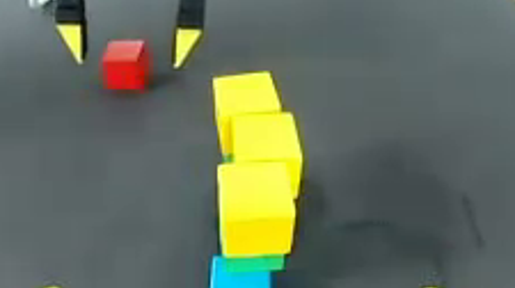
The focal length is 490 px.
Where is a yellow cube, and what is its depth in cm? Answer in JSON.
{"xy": [257, 206], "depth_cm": 19.3}
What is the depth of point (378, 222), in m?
0.293
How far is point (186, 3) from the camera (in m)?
0.367
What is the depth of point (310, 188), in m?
0.313
